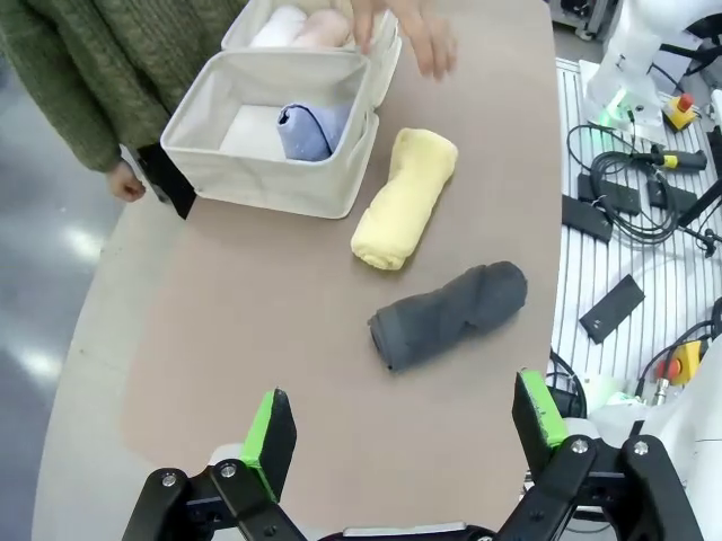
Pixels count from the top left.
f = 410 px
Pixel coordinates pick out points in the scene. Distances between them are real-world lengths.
The distance separating the spot at <176, 284> and the spot at <417, 433> is roughly 16.6 inches.
From the look of it, the spot at <328, 78> is 24.1 inches from the camera.
The range from the camera to the spot at <385, 228> is 20.4 inches.
Measured point to point, the spot at <328, 78> and the spot at <243, 203> are 9.7 inches apart.
From the look of it, the spot at <417, 433> is 19.6 inches from the camera.
